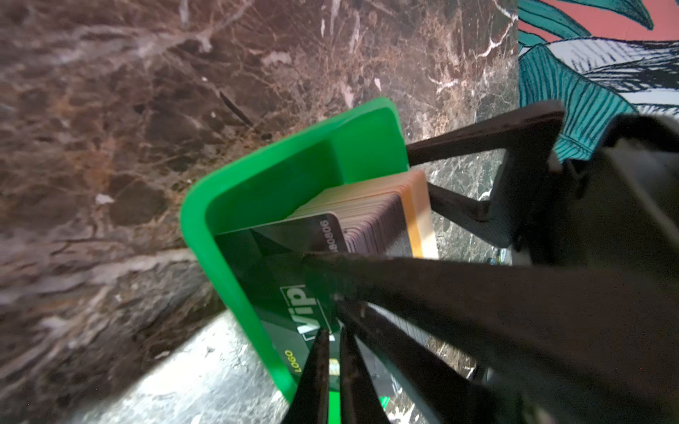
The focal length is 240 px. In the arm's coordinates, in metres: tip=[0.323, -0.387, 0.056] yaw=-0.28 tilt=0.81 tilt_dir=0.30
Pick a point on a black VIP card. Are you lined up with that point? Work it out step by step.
Black VIP card: at (294, 305)
Spot straight below the gripper: (330, 342)
Error right in the picture ≈ -0.007 m
Error up in the picture ≈ 0.011 m
Picture right, in the arm's axes = (cos(yaw), sin(yaw)) = (cos(-0.28), sin(-0.28)) = (0.961, -0.276)
Picture up, in the arm's axes = (-sin(yaw), cos(yaw)) = (0.276, 0.961)
Move = error right × picture right + error up × picture up = -0.007 × (0.961, -0.276) + 0.011 × (0.276, 0.961) = (-0.004, 0.013) m
New position = tip + move = (0.323, -0.387) + (-0.004, 0.013) = (0.319, -0.374) m
Length of the move = √((-0.004)² + 0.013²) = 0.014 m
Lined up (within 0.02 m)? 0.014 < 0.02, so yes
